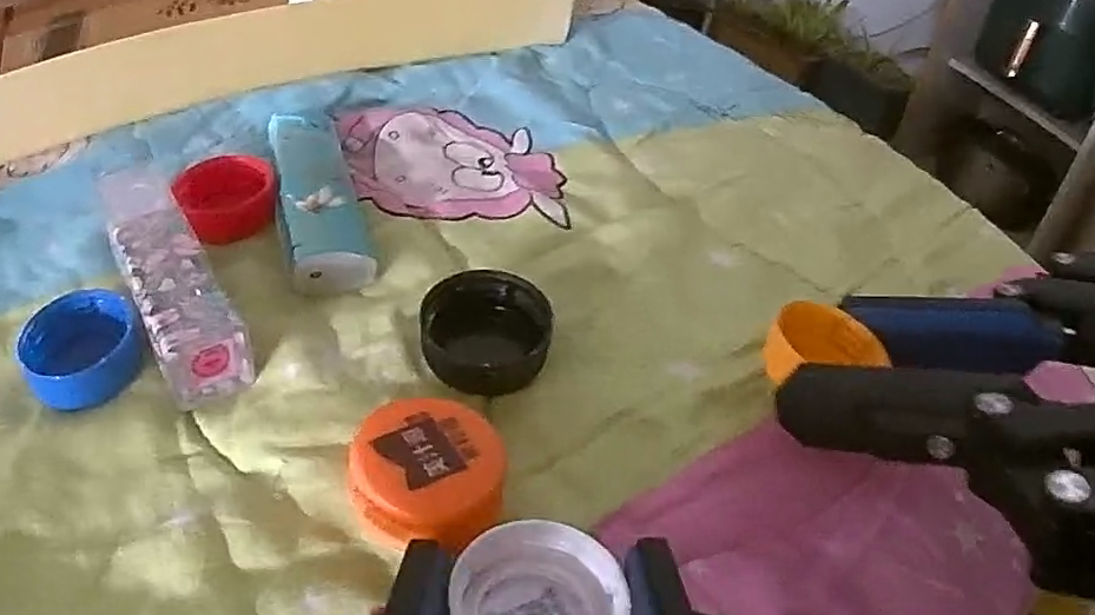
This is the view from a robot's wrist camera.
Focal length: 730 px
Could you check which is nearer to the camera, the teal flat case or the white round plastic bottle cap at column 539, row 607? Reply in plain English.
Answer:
The white round plastic bottle cap is closest.
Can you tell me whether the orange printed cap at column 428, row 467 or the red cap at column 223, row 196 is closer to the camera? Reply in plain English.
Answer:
I'd say the orange printed cap.
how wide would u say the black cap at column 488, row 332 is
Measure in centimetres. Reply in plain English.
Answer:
3 centimeters, roughly.
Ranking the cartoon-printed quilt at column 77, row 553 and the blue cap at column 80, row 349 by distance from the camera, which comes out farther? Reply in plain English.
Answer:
The blue cap is further.
